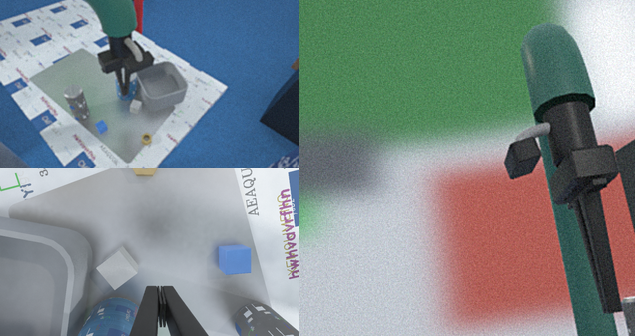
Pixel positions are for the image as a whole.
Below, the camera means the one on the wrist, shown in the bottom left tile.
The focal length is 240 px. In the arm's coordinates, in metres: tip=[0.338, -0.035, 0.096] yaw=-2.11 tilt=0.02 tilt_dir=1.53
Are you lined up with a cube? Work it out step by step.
Cube: at (118, 267)
Spot straight below the gripper: (155, 256)
Error right in the picture ≈ -0.042 m
Error up in the picture ≈ -0.006 m
Picture right, in the arm's axes = (cos(yaw), sin(yaw)) = (cos(-2.11), sin(-2.11)) = (-0.513, -0.858)
Picture up, in the arm's axes = (-sin(yaw), cos(yaw)) = (0.858, -0.513)
Move = error right * picture right + error up * picture up = -0.042 * (-0.513, -0.858) + (-0.006) * (0.858, -0.513) = (0.016, 0.039) m
Target = tip + move = (0.338, -0.035) + (0.016, 0.039) = (0.354, 0.004) m
Distance to move = sqrt(0.016^2 + 0.039^2) = 0.042 m
Lined up (within 0.02 m)? 0.042 >= 0.02, so no
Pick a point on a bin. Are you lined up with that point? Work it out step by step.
Bin: at (43, 279)
Spot straight below the gripper: (155, 256)
Error right in the picture ≈ -0.139 m
Error up in the picture ≈ -0.029 m
Picture right, in the arm's axes = (cos(yaw), sin(yaw)) = (cos(-2.11), sin(-2.11)) = (-0.513, -0.858)
Picture up, in the arm's axes = (-sin(yaw), cos(yaw)) = (0.858, -0.513)
Move = error right * picture right + error up * picture up = -0.139 * (-0.513, -0.858) + (-0.029) * (0.858, -0.513) = (0.046, 0.134) m
Target = tip + move = (0.338, -0.035) + (0.046, 0.134) = (0.384, 0.099) m
Distance to move = sqrt(0.046^2 + 0.134^2) = 0.142 m
Lined up (within 0.02 m)? 0.142 >= 0.02, so no
